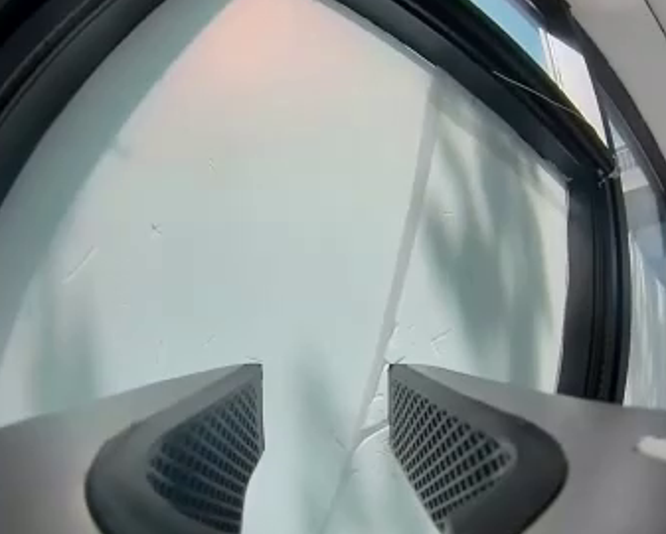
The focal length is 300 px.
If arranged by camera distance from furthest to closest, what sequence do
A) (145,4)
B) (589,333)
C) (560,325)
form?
(560,325)
(589,333)
(145,4)

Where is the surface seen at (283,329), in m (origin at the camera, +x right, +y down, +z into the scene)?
(-0.046, 0.059, 0.280)

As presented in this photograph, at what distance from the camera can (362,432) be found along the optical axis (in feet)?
0.987

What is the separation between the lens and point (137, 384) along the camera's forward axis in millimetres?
223

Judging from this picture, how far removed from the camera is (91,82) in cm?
21.4

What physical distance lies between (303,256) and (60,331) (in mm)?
232

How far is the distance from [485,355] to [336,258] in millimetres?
251

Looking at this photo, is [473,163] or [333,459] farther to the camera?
[473,163]

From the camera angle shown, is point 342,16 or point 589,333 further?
point 589,333

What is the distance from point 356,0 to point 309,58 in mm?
147

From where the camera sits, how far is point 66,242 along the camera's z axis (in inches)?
8.11

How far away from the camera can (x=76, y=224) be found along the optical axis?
0.690 feet

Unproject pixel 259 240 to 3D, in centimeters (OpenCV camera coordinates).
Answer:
(-7.0, -2.5, 27.9)

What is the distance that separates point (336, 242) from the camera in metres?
0.311

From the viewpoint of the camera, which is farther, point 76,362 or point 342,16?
point 342,16

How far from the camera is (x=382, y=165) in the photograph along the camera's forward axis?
346 millimetres

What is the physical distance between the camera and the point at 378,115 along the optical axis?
0.353m

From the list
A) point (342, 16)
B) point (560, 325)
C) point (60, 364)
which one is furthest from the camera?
point (560, 325)

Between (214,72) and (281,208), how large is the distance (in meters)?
0.174

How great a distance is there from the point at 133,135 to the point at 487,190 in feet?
1.549

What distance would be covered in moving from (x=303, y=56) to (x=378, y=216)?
0.741 ft

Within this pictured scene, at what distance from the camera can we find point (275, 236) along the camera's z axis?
0.937ft

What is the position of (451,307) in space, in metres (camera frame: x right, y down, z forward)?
(0.149, 0.053, 0.366)
